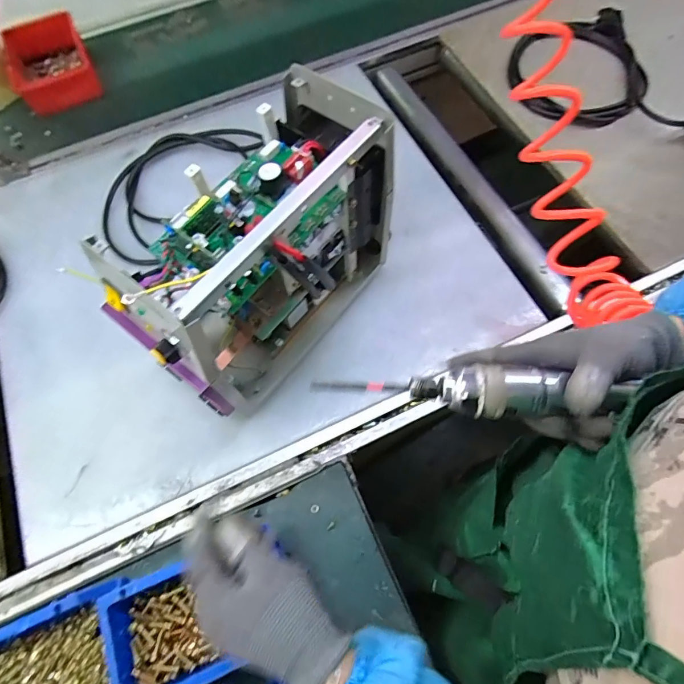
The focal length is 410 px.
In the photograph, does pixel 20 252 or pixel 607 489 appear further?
pixel 20 252

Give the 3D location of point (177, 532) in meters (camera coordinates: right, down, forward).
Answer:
(-0.189, 0.219, 0.475)

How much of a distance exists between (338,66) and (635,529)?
0.892 m

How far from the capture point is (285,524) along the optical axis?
0.457 meters

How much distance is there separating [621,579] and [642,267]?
0.552 metres

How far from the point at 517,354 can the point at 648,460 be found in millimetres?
127

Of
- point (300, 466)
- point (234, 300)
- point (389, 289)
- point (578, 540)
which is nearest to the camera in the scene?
point (578, 540)

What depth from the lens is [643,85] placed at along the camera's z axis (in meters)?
0.694

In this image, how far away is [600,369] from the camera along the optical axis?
0.286 metres

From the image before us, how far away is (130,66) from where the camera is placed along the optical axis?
31.81 inches

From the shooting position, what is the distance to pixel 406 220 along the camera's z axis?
62.8 centimetres

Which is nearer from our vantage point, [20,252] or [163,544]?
[163,544]

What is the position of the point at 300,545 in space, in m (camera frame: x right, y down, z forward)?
(-0.045, 0.220, 0.449)

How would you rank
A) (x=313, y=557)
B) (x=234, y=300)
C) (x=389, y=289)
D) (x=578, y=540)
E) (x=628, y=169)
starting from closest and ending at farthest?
(x=578, y=540), (x=234, y=300), (x=313, y=557), (x=389, y=289), (x=628, y=169)

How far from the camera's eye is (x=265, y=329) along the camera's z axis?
472 mm

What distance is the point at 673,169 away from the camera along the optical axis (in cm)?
65.2

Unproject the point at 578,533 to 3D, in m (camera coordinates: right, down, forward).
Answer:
(0.123, 0.100, 0.215)

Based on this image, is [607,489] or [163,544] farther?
[163,544]

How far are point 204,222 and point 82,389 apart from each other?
0.315 metres

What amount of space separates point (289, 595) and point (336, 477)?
18.6cm

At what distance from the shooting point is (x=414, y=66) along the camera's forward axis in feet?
2.809

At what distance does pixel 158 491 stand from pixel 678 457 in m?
0.496

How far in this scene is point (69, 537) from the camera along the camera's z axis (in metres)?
0.477
